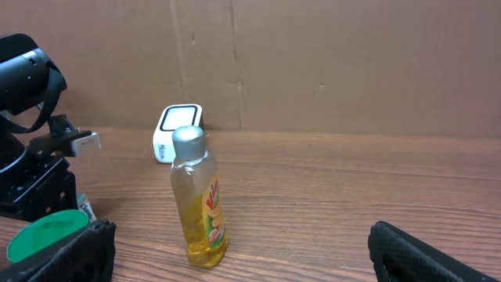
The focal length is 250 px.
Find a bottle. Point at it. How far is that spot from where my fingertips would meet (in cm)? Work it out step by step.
Where the fingertips would meet: pixel (247, 233), depth ≈ 9.5 cm
Bottle: pixel (193, 173), depth ≈ 24.9 cm
Forward = object depth − fingertip depth = 24.9 − 9.5 = 15.4 cm
Right of the fingertips ≈ -5.3 cm
Down from the fingertips ≈ -0.2 cm
Distance = √(forward² + right² + down²) = √(15.4² + (-5.3)² + (-0.2)²) = 16.3 cm
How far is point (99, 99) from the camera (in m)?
0.720
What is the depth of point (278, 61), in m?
0.565
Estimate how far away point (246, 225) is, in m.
0.349
